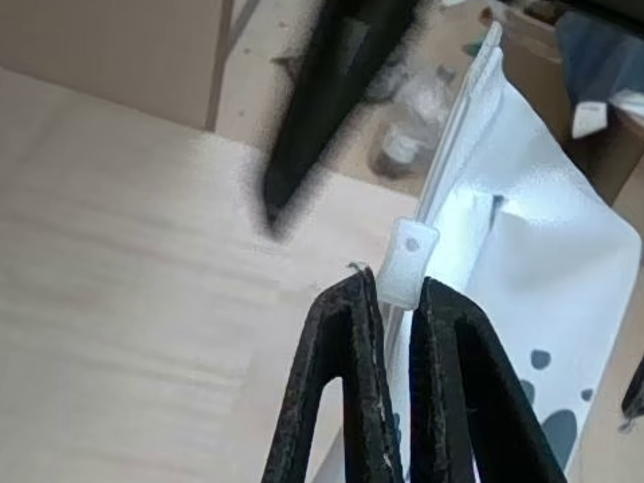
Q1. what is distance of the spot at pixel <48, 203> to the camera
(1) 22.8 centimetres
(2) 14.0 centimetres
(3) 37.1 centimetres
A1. 3

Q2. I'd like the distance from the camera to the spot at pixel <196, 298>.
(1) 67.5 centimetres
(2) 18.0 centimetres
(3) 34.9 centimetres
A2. 3

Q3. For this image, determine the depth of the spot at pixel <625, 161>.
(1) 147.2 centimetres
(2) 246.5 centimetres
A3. 1

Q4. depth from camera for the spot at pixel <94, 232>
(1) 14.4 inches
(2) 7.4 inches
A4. 1

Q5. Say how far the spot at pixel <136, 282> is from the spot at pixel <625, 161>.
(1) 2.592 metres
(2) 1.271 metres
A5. 2

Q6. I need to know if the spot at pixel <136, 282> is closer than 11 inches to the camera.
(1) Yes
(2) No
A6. 2

